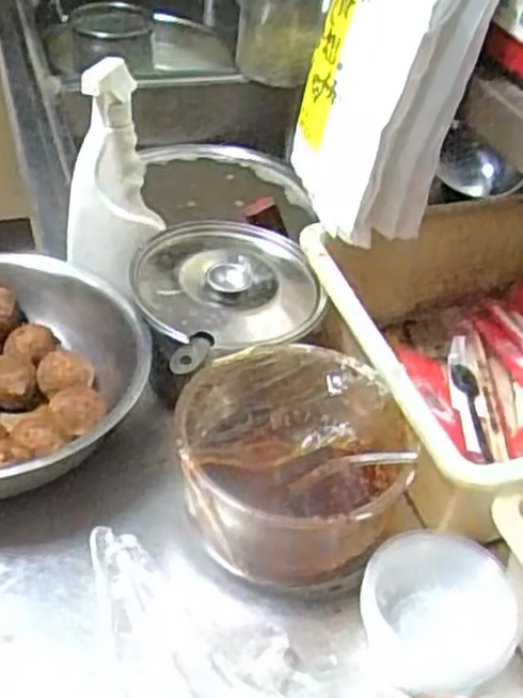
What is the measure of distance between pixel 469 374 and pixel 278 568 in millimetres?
308

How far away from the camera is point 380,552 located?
59.2 centimetres

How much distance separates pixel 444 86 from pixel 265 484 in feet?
1.105

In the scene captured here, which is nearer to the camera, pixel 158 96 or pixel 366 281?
pixel 366 281

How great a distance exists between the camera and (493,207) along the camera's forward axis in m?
0.831

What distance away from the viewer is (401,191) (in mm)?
701

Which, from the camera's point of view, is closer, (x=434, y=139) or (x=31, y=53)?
(x=434, y=139)

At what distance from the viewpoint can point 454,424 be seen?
2.476ft

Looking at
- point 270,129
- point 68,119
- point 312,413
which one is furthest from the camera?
point 270,129

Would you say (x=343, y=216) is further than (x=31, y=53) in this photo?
No

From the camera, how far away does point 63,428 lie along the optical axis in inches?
26.91

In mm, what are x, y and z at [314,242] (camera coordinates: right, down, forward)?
(48, -97, 752)

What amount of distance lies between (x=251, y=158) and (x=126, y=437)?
2.497 feet

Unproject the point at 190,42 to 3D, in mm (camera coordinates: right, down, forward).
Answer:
(-148, -638, 1693)

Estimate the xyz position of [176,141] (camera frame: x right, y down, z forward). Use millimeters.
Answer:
(-145, -354, 1399)

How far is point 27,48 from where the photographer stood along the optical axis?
4.803 feet

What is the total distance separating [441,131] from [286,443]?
28.0 cm

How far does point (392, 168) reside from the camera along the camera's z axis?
674 millimetres

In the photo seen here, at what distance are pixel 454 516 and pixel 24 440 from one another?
33.6 centimetres

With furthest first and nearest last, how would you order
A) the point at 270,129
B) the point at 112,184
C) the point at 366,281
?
the point at 270,129, the point at 366,281, the point at 112,184

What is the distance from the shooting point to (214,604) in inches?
23.70

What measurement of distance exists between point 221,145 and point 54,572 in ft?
3.117

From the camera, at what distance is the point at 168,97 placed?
134.0cm
